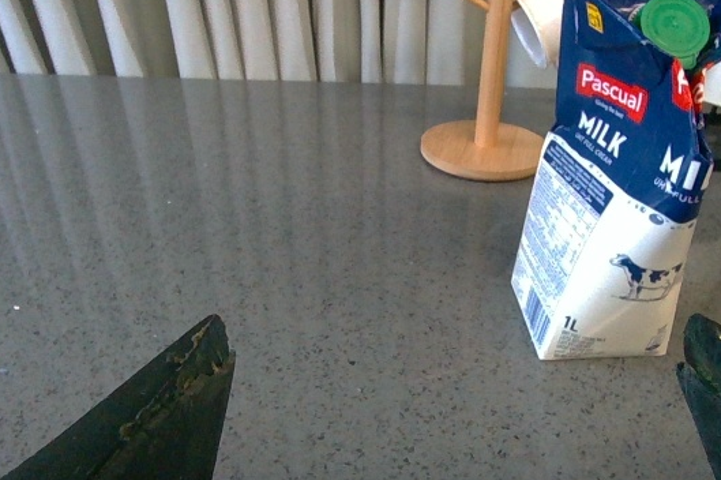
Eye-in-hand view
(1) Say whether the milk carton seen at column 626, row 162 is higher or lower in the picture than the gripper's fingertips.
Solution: higher
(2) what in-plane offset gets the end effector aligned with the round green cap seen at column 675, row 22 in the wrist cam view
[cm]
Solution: right 10.9cm, then up 2.3cm
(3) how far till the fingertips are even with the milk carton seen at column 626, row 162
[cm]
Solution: 15.0cm
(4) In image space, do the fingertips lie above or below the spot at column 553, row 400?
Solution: above
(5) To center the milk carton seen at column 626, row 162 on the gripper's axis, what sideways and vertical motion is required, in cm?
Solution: right 9.7cm, then down 3.8cm
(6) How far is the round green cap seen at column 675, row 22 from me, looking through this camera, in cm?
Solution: 23.0cm
